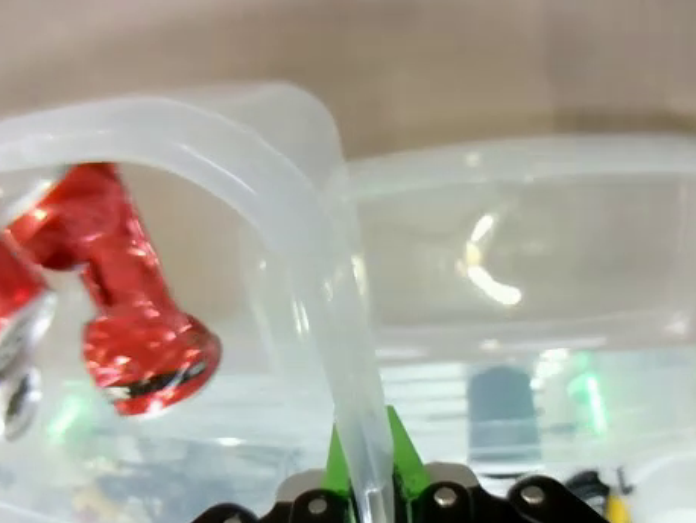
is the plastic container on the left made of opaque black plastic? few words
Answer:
No, it's translucent whitish plastic.
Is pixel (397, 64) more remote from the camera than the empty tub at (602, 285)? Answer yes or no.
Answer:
No.
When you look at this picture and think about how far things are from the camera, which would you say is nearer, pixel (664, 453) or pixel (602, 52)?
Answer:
pixel (602, 52)
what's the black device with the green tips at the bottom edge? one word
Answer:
Gripper
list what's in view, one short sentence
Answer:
Two translucent plastic containers, shiny foil-wrapped items in the left one, and a gripper with green fingertips at the bottom.
